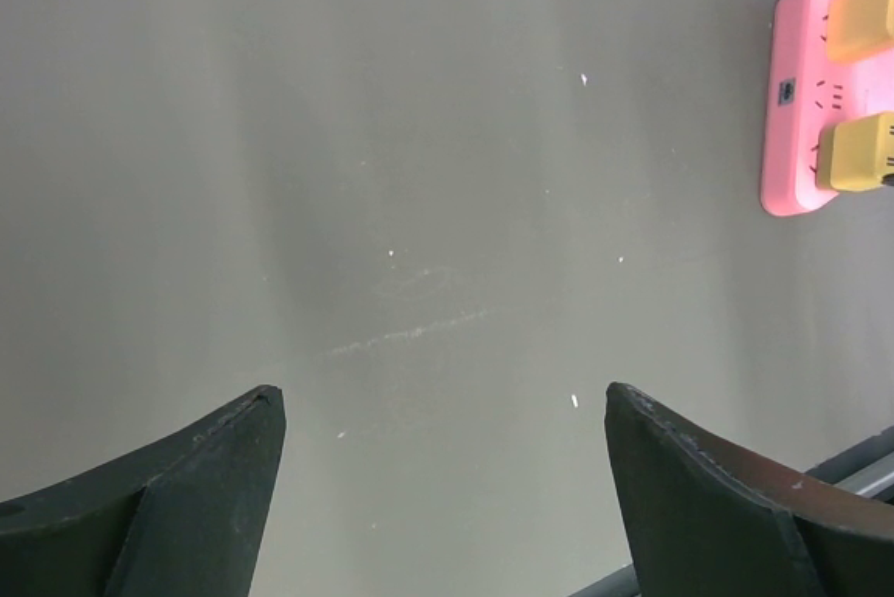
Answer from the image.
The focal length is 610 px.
[request] Suppose a sheet of paper hides the photo's right half. Would most of the yellow plug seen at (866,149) be hidden?
[reply] yes
[request] If this photo were cut into a left photo and a right photo, which one, right or left, would the pink power strip mostly be missing from?
[reply] left
[request] If the yellow plug were nudged toward the picture's centre line, which way would it travel, left or right?
[reply] left
